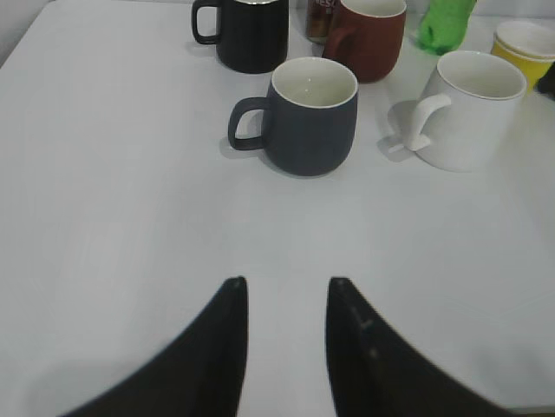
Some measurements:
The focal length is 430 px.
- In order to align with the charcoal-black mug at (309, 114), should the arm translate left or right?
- The charcoal-black mug at (309, 114)? right.
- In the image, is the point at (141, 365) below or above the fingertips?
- The point at (141, 365) appears below the fingertips in the image.
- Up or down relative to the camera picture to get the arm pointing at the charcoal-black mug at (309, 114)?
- I'd say up.
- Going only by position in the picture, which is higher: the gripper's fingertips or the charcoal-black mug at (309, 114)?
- In the picture, the charcoal-black mug at (309, 114) appears higher than the gripper's fingertips.
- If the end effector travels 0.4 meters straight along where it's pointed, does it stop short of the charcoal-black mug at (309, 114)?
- no
